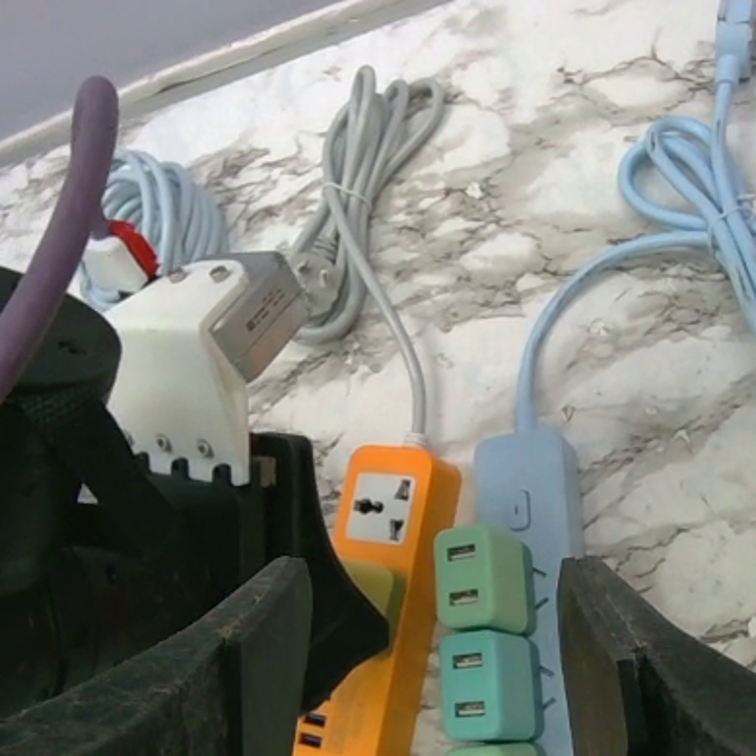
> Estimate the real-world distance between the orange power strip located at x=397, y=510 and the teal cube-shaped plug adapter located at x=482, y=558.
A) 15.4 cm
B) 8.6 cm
B
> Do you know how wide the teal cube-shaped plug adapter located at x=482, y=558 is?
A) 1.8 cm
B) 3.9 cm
B
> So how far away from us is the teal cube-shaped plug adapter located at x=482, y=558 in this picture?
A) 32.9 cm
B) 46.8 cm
A
